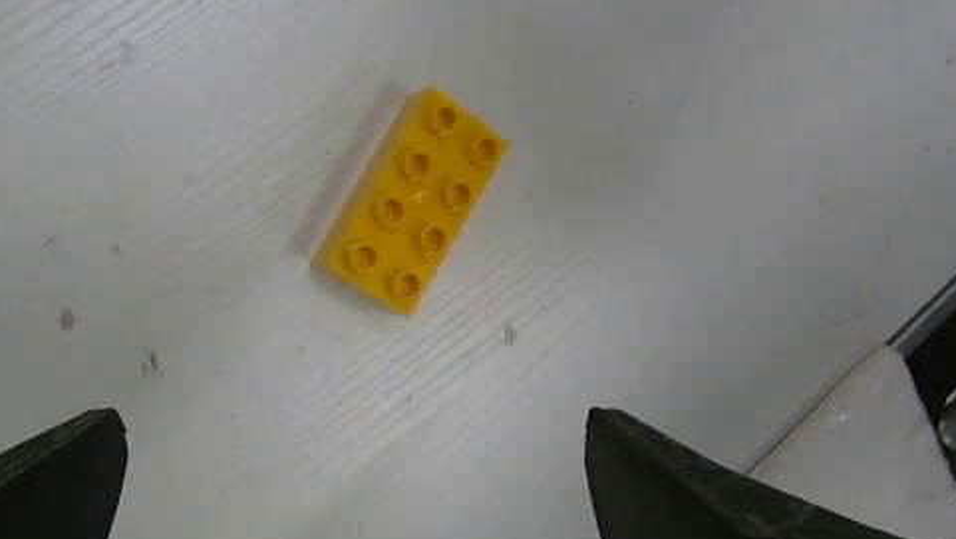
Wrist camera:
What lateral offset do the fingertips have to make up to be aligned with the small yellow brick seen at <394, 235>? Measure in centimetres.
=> 1.1cm right
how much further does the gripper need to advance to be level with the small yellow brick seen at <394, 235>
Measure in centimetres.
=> 8.8cm
